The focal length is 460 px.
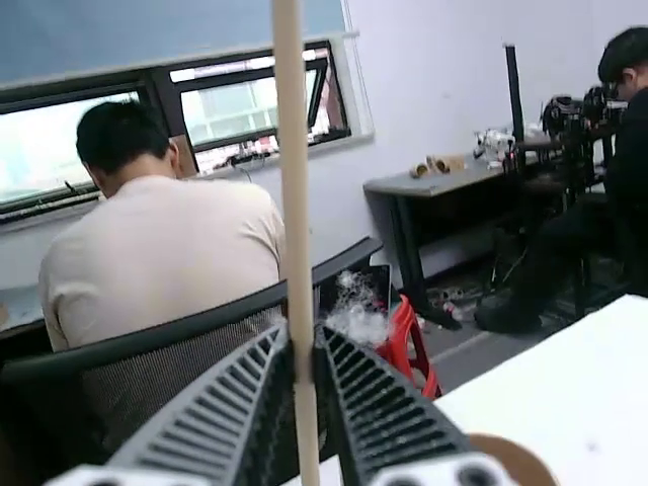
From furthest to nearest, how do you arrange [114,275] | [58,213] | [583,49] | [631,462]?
[583,49], [58,213], [114,275], [631,462]

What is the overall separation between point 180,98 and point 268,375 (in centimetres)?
181.9

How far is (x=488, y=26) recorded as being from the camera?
6.966ft

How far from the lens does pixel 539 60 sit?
2.22 meters

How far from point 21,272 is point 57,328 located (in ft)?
3.65

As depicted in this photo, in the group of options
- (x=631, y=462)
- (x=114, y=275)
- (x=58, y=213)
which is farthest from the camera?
(x=58, y=213)

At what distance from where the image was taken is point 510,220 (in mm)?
2059

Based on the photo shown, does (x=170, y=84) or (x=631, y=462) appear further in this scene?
(x=170, y=84)

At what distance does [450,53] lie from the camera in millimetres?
2077

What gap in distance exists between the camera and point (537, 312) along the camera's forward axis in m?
1.66

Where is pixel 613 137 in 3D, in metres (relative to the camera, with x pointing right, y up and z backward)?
(1.017, 0.341, -1.569)

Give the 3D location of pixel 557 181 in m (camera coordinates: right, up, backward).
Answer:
(0.837, 0.192, -1.590)

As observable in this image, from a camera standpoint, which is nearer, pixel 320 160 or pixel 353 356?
pixel 353 356

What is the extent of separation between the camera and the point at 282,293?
0.52 m

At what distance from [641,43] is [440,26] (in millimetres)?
931

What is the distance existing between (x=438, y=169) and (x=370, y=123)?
0.35m

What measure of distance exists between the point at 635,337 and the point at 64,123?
179.4 centimetres

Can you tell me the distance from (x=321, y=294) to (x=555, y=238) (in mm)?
1227

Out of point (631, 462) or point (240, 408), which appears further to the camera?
point (631, 462)

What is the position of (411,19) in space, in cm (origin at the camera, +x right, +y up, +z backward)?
(42.1, 94.0, -199.4)

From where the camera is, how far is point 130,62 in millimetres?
1653

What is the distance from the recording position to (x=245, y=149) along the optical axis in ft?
6.17

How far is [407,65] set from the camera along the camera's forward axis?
2013mm
